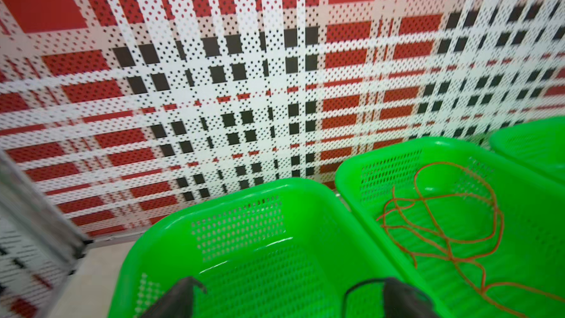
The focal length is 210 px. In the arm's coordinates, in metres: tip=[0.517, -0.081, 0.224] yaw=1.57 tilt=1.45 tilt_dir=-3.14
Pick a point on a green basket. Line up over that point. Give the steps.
Green basket: at (538, 258)
Going straight down, the gripper lands: below the picture
Error right in the picture ≈ 0.341 m
Error up in the picture ≈ 0.126 m
Picture right, in the arm's axes = (cos(yaw), sin(yaw)) = (cos(1.57), sin(1.57)) = (0.001, 1.000)
Picture up, in the arm's axes = (-sin(yaw), cos(yaw)) = (-1.000, 0.001)
Move = error right × picture right + error up × picture up = 0.341 × (0.001, 1.000) + 0.126 × (-1.000, 0.001) = (-0.126, 0.341) m
New position = tip + move = (0.517, -0.081) + (-0.126, 0.341) = (0.391, 0.260) m
Distance to move = √((-0.126)² + 0.341²) = 0.364 m
Already lined up (within 0.02 m)? 0.364 ≥ 0.02, so no
